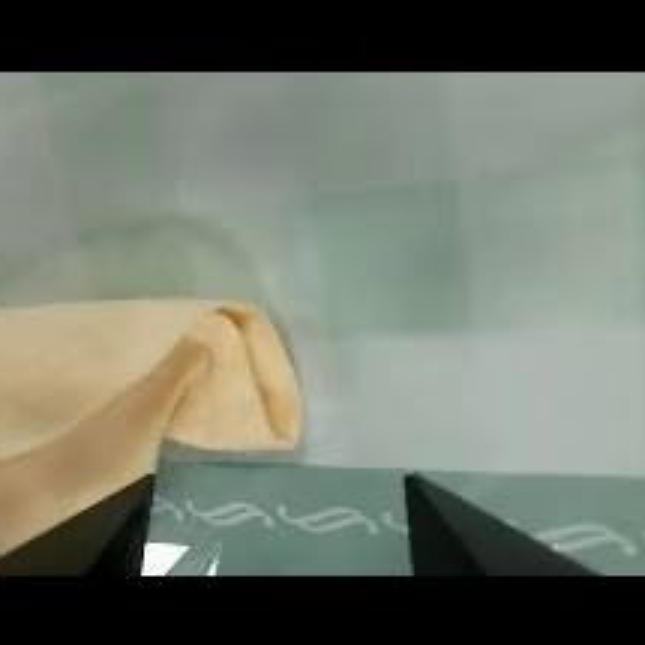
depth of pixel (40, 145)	21.6 cm
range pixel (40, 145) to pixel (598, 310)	17.1 cm
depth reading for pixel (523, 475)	19.7 cm
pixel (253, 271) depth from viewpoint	20.5 cm
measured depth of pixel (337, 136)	18.6 cm
